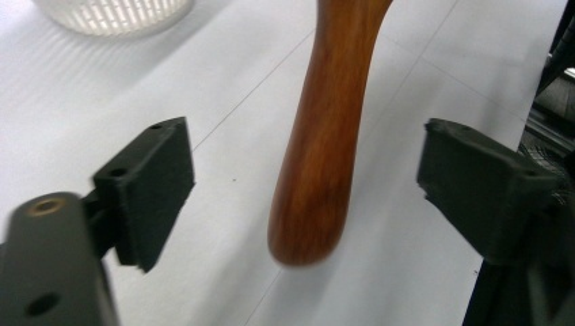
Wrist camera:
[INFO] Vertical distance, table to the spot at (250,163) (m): 0.000
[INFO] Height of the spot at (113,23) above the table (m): 0.018
